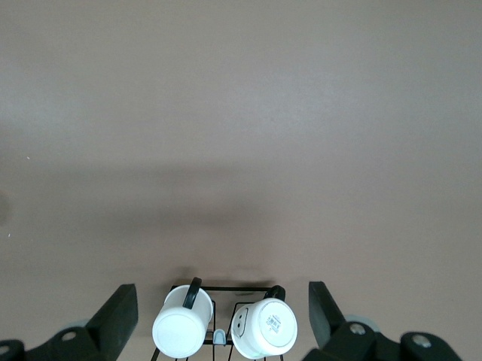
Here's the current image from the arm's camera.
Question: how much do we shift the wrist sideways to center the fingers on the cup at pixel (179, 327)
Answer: 92 mm left

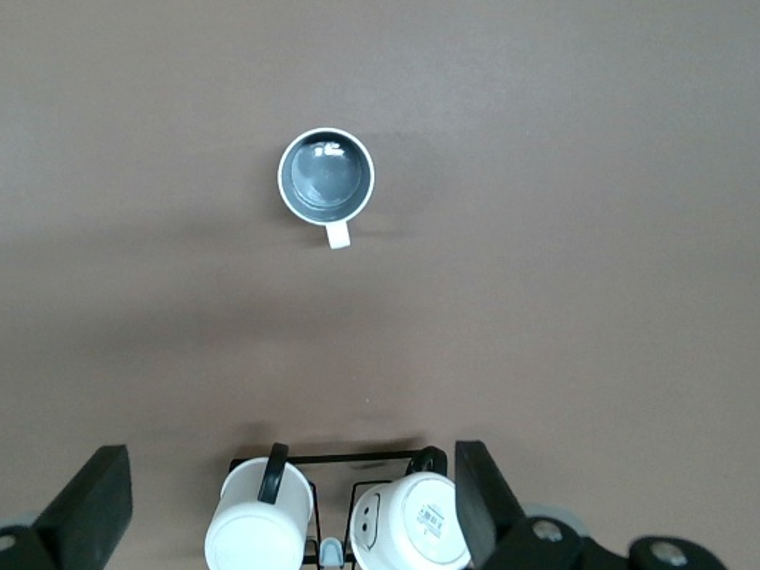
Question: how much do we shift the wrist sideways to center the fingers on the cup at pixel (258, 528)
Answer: 50 mm left

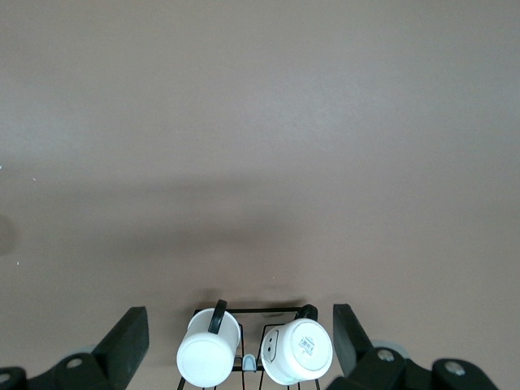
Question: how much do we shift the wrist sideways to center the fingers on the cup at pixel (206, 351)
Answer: 72 mm left

